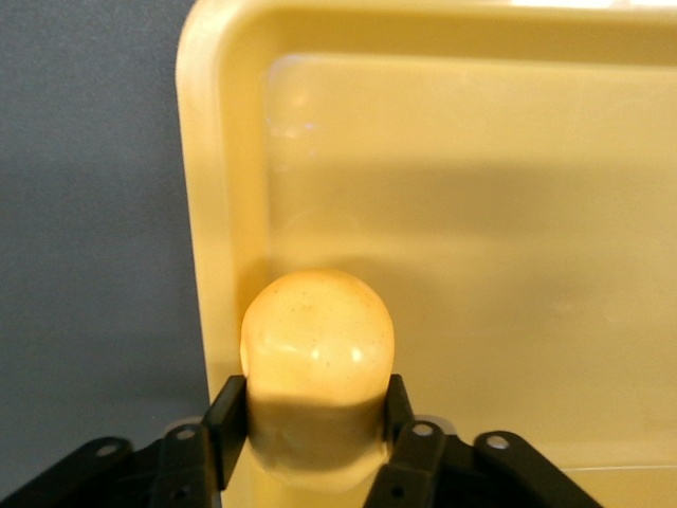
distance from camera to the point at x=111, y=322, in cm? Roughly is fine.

19

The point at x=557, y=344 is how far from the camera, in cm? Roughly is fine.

21

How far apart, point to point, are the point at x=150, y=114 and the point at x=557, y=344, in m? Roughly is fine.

0.22

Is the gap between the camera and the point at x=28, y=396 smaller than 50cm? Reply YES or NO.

YES

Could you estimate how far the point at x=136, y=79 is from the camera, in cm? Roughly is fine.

16

